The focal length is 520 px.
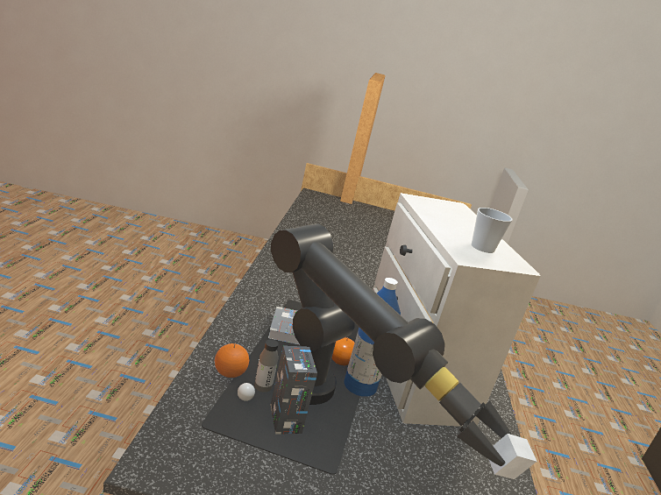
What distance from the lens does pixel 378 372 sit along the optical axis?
1300 millimetres

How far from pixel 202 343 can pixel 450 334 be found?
25.25 inches

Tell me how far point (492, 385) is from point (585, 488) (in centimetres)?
157.7

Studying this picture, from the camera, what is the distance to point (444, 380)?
99.1cm

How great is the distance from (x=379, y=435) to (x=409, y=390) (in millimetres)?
130

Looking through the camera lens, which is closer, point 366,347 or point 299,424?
point 299,424

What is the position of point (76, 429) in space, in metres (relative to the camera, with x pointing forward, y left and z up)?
(2.083, 1.004, -0.722)

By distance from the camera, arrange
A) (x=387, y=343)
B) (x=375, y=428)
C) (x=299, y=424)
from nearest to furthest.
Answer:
(x=387, y=343)
(x=299, y=424)
(x=375, y=428)

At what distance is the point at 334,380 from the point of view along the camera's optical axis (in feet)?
4.251

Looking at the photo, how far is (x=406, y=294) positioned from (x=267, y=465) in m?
0.518

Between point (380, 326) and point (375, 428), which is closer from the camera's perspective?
point (380, 326)

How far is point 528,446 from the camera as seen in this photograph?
0.954 meters

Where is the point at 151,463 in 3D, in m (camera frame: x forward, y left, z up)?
(1.008, 0.344, -0.416)

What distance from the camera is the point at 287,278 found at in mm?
1811

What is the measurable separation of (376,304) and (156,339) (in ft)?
6.354

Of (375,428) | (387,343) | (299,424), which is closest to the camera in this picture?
(387,343)

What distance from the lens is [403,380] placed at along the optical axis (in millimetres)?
998

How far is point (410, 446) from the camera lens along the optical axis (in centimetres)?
119.9

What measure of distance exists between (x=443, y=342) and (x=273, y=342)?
0.404 metres

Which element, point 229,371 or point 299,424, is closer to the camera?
point 299,424

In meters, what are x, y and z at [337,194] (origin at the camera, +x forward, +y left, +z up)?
(2.756, -0.039, 0.281)

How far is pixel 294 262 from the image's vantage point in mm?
1185

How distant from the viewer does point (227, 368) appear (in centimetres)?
123.7
